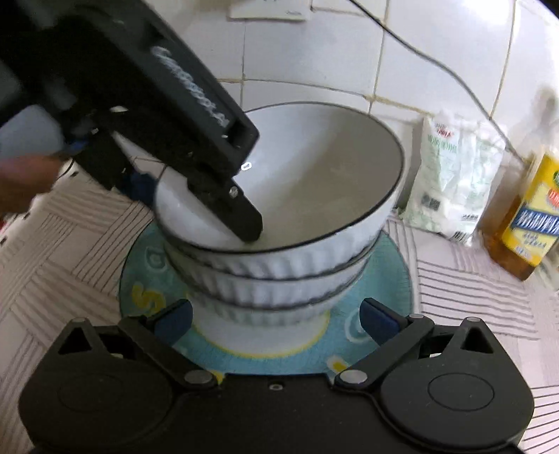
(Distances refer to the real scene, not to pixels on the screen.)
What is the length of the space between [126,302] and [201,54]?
288 mm

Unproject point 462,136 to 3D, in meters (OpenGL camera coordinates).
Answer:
(0.197, 0.102, -0.222)

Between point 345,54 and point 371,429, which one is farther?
point 345,54

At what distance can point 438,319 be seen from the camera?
0.642 ft

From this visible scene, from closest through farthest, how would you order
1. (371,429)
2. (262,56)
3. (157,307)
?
(371,429) < (157,307) < (262,56)

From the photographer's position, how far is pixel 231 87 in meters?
0.286

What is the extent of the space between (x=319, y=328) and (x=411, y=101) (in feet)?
0.841

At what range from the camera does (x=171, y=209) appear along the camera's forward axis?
12.0 centimetres

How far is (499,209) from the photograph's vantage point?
0.278 metres

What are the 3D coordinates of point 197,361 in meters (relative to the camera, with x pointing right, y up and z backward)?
(-0.048, -0.078, -0.133)

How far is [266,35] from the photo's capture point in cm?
23.6

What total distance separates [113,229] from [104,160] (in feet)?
0.510

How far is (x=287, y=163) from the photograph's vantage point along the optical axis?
169mm

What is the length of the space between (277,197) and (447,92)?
0.787ft

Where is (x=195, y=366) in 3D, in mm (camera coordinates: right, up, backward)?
(-22, -36, -59)

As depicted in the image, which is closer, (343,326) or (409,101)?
(343,326)

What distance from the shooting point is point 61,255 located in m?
0.213

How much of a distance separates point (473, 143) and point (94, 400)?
1.108 feet

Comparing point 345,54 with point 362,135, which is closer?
point 362,135

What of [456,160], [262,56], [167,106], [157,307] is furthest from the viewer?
[262,56]

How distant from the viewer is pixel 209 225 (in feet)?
0.442

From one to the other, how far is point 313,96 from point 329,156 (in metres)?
0.158

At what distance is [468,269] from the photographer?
24.5 cm
